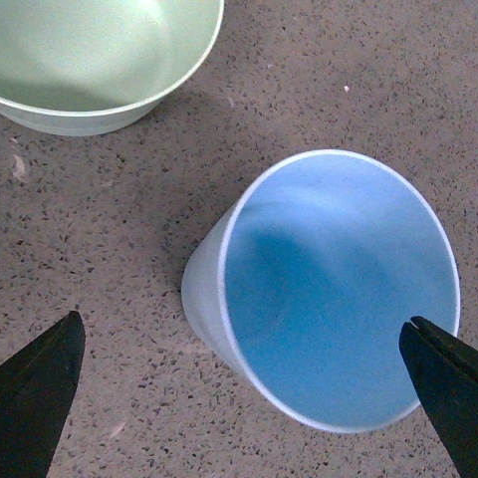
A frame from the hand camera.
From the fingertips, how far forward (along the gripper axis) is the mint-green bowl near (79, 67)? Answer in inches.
4.6
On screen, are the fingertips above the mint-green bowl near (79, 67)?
no
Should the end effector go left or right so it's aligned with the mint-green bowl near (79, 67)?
left
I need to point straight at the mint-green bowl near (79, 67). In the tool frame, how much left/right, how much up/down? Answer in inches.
left by 2.5, then up by 2.0
